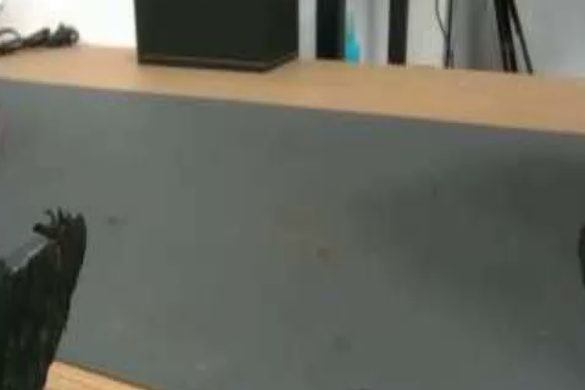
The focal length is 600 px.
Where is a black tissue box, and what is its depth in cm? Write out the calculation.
Position in the image: (233, 20)
Endpoints: (135, 19), (297, 19)
Apparent size = 297 - 135 = 162 px
Actual size ≈ 22.6 cm
Distance from the camera = focal length × actual size / apparent size = 600 × 22.6 / 162 = 83.7 cm
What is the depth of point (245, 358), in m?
0.274
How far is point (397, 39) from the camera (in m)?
1.527
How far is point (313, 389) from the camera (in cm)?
25.5
